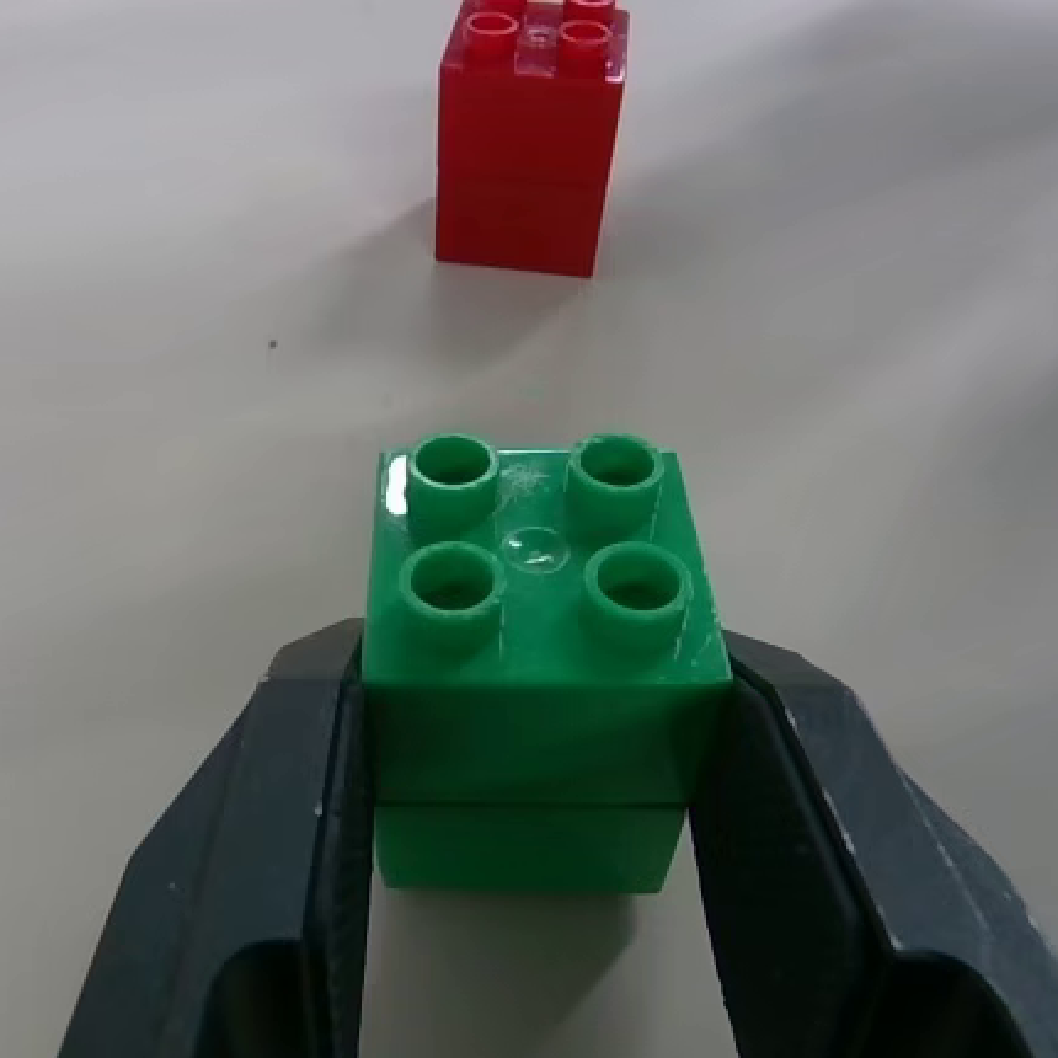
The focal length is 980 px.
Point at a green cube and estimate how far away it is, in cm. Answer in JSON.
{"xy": [530, 668], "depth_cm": 8.1}
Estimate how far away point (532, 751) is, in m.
0.087
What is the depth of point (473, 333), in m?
0.182
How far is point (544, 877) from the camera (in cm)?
10.1
